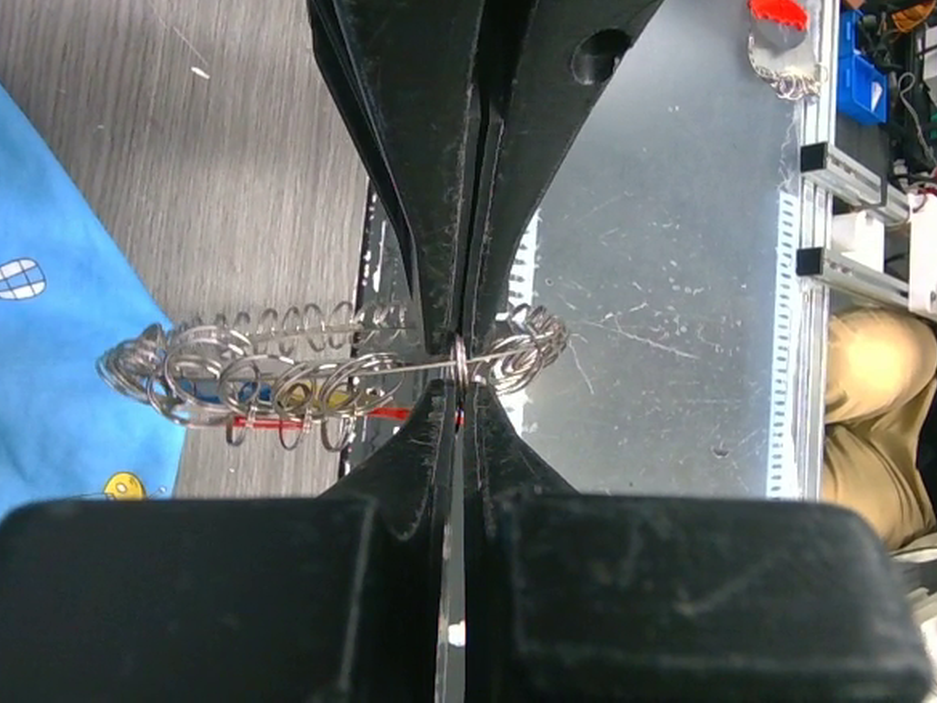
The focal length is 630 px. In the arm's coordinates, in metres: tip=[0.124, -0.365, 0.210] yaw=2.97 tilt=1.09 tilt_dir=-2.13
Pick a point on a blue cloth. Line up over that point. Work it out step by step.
Blue cloth: pixel (44, 294)
Where the gripper would land: (222, 378)
Offset right in the picture ≈ -0.076 m
Offset up in the picture ≈ 0.034 m
Picture right, in the arm's axes = (cos(yaw), sin(yaw)) = (cos(2.97), sin(2.97)) = (-0.985, 0.171)
Picture up, in the arm's axes = (-sin(yaw), cos(yaw)) = (-0.171, -0.985)
Move = offset right × picture right + offset up × picture up = -0.076 × (-0.985, 0.171) + 0.034 × (-0.171, -0.985) = (0.069, -0.046) m
Goal = tip + move = (0.124, -0.365) + (0.069, -0.046) = (0.193, -0.411) m
Distance to move = √(0.069² + (-0.046)²) = 0.083 m
Lined up already (within 0.02 m)? 0.083 ≥ 0.02, so no
